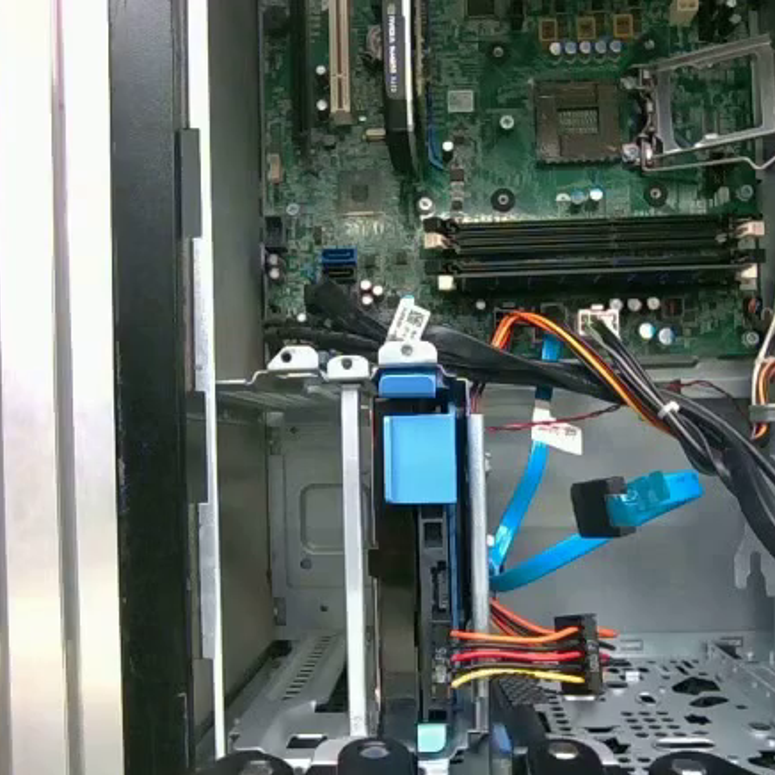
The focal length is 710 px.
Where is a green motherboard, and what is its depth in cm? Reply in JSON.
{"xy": [495, 57], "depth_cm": 35.0}
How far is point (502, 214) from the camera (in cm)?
34.9
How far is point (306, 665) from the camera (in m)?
0.297
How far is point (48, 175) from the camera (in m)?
0.379
